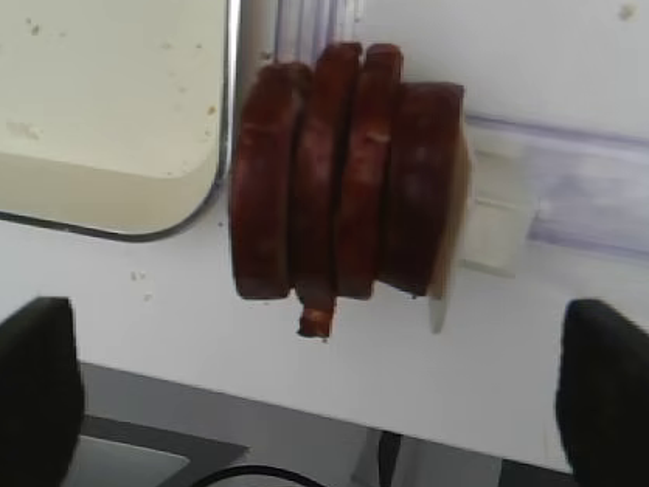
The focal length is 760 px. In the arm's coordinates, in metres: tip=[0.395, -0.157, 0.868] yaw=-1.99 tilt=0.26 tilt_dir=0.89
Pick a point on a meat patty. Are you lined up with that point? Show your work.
Meat patty: at (364, 180)
Where the gripper would land: (365, 253)
Gap right in the picture ≈ 0.000 m
Gap up in the picture ≈ 0.015 m
Picture right, in the arm's axes = (cos(yaw), sin(yaw)) = (cos(-1.99), sin(-1.99)) = (-0.407, -0.913)
Picture up, in the arm's axes = (-sin(yaw), cos(yaw)) = (0.913, -0.407)
Move = gap right × picture right + gap up × picture up = 0.000 × (-0.407, -0.913) + 0.015 × (0.913, -0.407) = (0.014, -0.006) m
New position = tip + move = (0.395, -0.157) + (0.014, -0.006) = (0.409, -0.163) m
Distance to move = √(0.014² + (-0.006)²) = 0.015 m
Lined up (within 0.02 m)? 0.015 < 0.02, so yes
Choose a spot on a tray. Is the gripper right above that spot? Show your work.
Tray: at (56, 95)
Where the gripper would land: (365, 253)
Gap right in the picture ≈ -0.105 m
Gap up in the picture ≈ 0.012 m
Picture right, in the arm's axes = (cos(yaw), sin(yaw)) = (cos(-1.99), sin(-1.99)) = (-0.407, -0.913)
Picture up, in the arm's axes = (-sin(yaw), cos(yaw)) = (0.913, -0.407)
Move = gap right × picture right + gap up × picture up = -0.105 × (-0.407, -0.913) + 0.012 × (0.913, -0.407) = (0.054, 0.091) m
New position = tip + move = (0.395, -0.157) + (0.054, 0.091) = (0.449, -0.066) m
Distance to move = √(0.054² + 0.091²) = 0.106 m
Lined up (within 0.02 m)? 0.106 ≥ 0.02, so no
